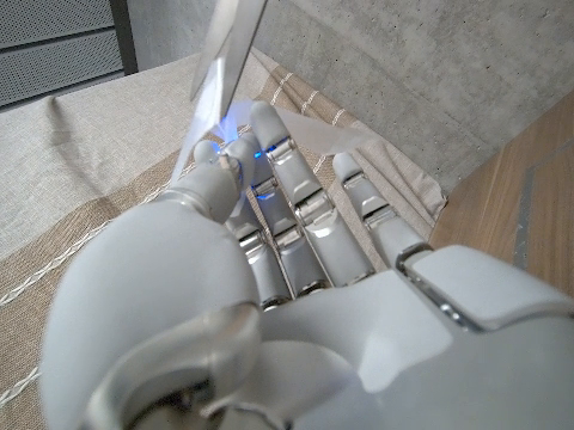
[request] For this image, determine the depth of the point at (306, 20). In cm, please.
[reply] 79.4 cm, roughly.
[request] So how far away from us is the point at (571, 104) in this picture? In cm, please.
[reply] That's 52.1 cm.
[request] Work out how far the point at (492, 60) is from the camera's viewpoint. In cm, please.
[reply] Roughly 61.0 cm.
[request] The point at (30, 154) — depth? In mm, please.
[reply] Approximately 466 mm.
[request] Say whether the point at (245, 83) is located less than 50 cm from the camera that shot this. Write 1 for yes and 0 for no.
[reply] 0
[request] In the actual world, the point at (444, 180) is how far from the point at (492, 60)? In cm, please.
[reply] 29.4 cm or so.
